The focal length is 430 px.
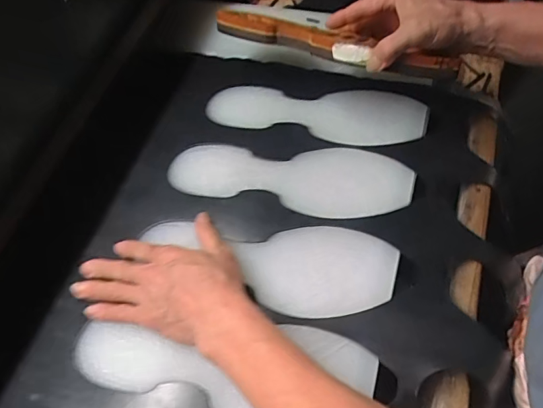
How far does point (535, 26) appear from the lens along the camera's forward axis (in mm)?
441

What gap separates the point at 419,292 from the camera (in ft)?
1.38

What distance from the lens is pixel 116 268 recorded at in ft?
1.45

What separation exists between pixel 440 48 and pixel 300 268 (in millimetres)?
272

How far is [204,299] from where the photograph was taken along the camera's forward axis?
1.224 feet

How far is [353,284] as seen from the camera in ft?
1.39

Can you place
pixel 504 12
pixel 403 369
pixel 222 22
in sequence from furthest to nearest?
1. pixel 222 22
2. pixel 504 12
3. pixel 403 369

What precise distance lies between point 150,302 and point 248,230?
0.410 feet

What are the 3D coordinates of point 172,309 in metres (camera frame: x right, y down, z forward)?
(-0.089, 0.095, 0.390)

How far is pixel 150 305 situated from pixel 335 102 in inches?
13.02

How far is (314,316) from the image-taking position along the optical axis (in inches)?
16.07

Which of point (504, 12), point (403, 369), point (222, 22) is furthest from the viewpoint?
point (222, 22)

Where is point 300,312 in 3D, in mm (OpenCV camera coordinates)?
(28, 104, 411)

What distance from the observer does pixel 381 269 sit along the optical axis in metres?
0.43

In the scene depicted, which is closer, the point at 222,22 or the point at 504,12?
the point at 504,12

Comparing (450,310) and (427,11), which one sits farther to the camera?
(427,11)

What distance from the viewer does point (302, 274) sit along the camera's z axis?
43.4cm

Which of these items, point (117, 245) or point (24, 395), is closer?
point (24, 395)

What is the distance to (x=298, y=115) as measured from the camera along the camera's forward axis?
1.807 feet

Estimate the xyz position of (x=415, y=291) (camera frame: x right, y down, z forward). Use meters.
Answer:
(0.142, 0.087, 0.419)

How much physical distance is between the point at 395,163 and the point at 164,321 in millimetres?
304

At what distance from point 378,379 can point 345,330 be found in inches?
2.01

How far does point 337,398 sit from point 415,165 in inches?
11.74
